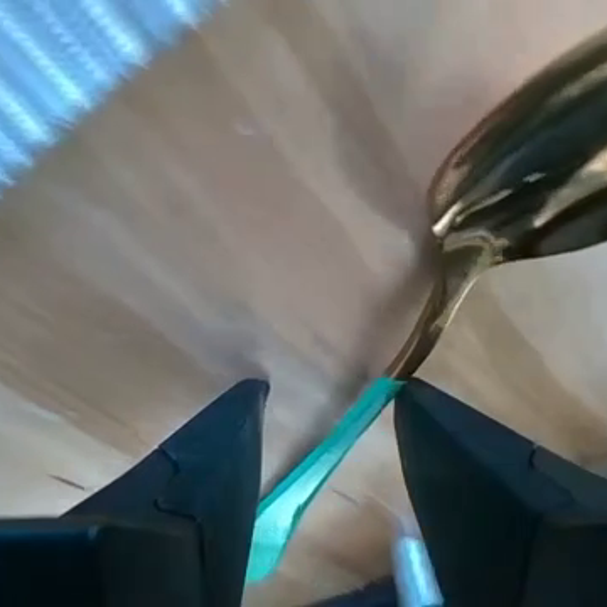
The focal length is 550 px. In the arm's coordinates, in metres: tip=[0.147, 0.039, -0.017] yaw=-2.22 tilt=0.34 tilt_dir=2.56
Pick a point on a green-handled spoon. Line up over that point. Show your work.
Green-handled spoon: at (474, 253)
Spot straight below the gripper: (332, 398)
Error right in the picture ~ 0.018 m
Error up in the picture ~ 0.038 m
Picture right, in the arm's axes = (cos(yaw), sin(yaw)) = (cos(-2.22), sin(-2.22)) = (-0.605, -0.797)
Picture up, in the arm's axes = (-sin(yaw), cos(yaw)) = (0.797, -0.605)
Move = error right * picture right + error up * picture up = 0.018 * (-0.605, -0.797) + 0.038 * (0.797, -0.605) = (0.019, -0.037) m
Goal = tip + move = (0.147, 0.039) + (0.019, -0.037) = (0.166, 0.002) m
Length of the move = sqrt(0.019**2 + (-0.037)**2) = 0.042 m
Lined up to begin with (within 0.02 m)? 0.042 >= 0.02, so no
